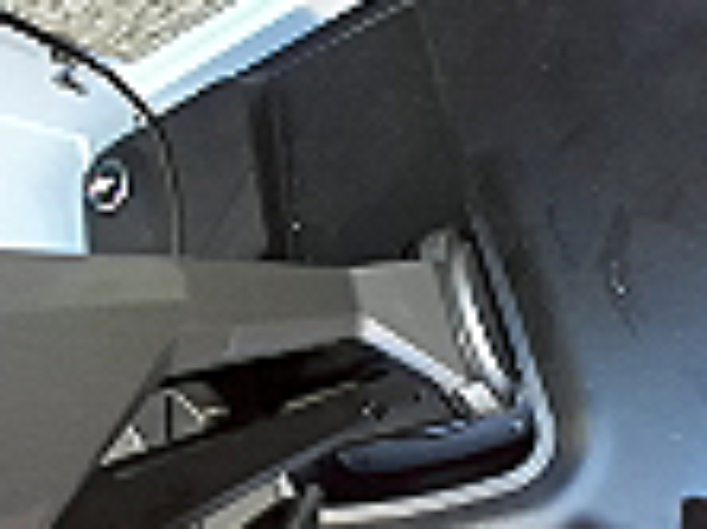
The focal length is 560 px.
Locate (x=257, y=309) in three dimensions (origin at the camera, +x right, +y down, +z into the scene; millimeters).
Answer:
(-33, 15, 198)

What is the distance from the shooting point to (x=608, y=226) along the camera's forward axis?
371 millimetres

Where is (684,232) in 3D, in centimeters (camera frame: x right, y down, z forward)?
(21.9, -2.1, 34.8)

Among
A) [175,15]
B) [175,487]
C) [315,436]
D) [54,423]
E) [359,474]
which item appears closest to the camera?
[54,423]

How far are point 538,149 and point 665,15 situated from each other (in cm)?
12.8

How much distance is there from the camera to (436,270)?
328 mm

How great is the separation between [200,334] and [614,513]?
1.010 feet

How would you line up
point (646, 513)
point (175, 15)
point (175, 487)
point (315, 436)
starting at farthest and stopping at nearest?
point (175, 15) > point (646, 513) > point (315, 436) > point (175, 487)

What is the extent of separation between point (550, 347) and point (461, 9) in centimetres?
28.3

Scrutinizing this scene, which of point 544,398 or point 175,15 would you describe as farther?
point 175,15

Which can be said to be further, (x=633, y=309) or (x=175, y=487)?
(x=633, y=309)

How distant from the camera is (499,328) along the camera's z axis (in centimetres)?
35.8

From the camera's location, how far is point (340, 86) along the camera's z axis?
0.546m

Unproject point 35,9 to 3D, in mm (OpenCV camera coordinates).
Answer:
(-393, -317, 719)

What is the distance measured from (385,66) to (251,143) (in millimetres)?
147

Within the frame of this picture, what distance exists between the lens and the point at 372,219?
0.489 m

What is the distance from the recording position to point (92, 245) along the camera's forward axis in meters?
0.613

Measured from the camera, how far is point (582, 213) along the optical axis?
380 mm

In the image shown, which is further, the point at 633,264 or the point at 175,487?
the point at 633,264

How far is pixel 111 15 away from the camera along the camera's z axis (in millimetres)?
756

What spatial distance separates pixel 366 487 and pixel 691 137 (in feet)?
1.149

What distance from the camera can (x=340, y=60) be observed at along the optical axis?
55.4 cm

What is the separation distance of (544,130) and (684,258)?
0.440ft
